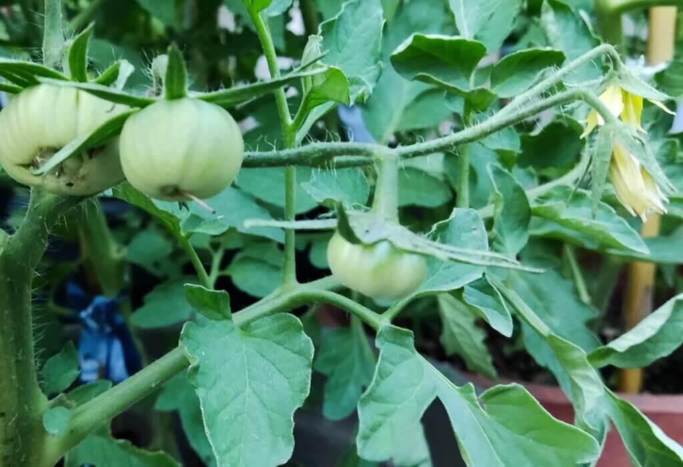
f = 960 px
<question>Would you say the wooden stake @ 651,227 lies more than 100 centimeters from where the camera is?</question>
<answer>Nope</answer>
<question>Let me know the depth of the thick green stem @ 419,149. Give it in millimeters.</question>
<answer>280 millimeters.</answer>
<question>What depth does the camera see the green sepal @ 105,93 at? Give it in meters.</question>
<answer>The camera is 0.235 meters from the green sepal @ 105,93.</answer>
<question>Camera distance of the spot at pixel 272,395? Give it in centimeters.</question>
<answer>It's about 30.2 centimeters away.</answer>
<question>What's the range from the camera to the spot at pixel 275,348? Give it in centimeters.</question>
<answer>About 31.3 centimeters.</answer>
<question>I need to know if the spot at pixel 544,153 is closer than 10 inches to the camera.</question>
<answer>Nope</answer>
